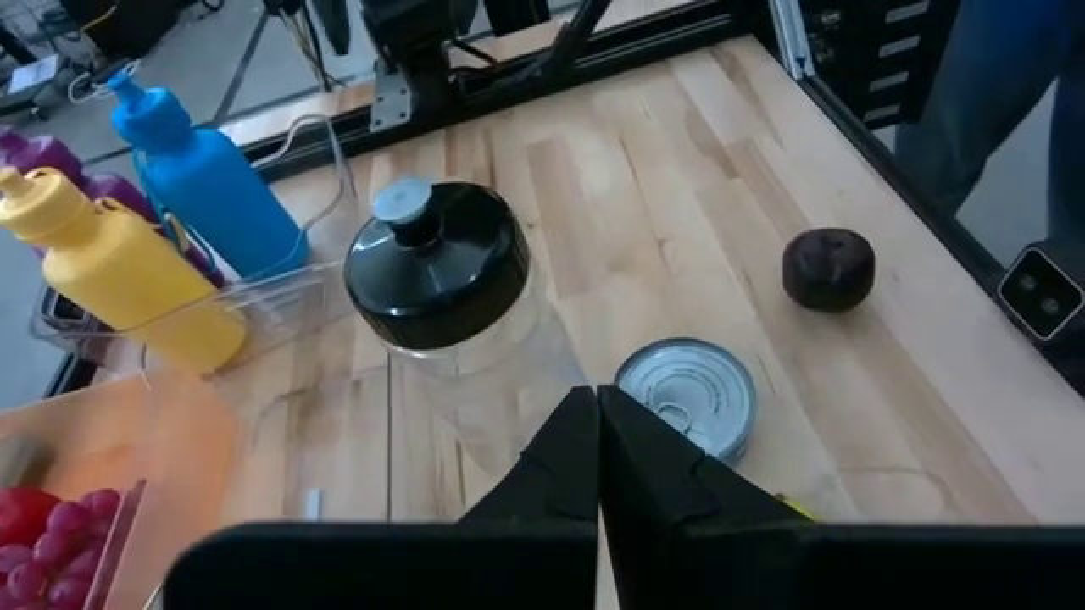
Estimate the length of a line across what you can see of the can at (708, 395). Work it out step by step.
True size ≈ 8.1 cm
Endpoints: (643, 347), (752, 428)
Size in pixels = sqrt((752 - 643)^2 + (428 - 347)^2) = 136 px
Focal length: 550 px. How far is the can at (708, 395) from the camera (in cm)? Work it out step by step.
Distance from the camera = focal length * true size / size in pixels = 550 * 8.1 / 136 = 32.8 cm
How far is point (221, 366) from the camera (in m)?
0.46
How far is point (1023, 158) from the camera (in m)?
1.20
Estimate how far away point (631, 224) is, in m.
0.47
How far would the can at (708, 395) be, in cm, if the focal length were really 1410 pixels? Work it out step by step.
Distance from the camera = focal length * true size / size in pixels = 1410 * 8.1 / 136 = 84.0 cm
